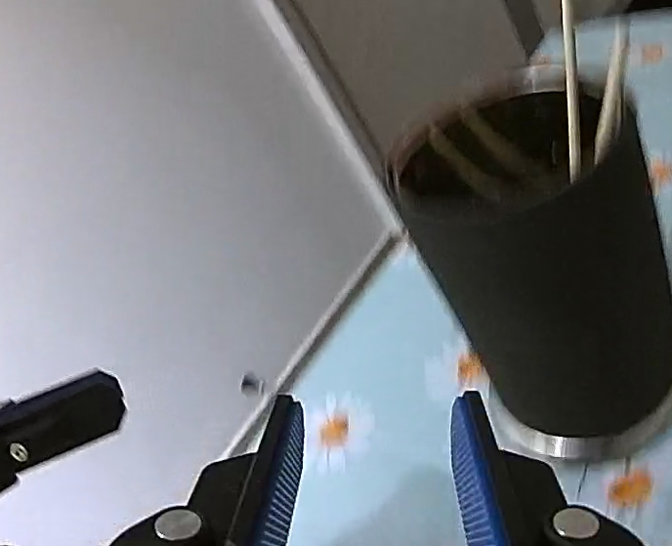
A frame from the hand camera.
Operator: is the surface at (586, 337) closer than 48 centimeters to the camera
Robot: Yep
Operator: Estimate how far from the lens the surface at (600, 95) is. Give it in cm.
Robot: About 22.8 centimeters
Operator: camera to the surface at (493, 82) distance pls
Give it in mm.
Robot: About 1416 millimeters
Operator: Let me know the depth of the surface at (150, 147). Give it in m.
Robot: About 1.462 meters
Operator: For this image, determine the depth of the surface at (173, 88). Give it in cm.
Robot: About 148.6 centimeters
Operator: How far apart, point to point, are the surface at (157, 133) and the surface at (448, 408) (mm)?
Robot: About 1312 millimeters
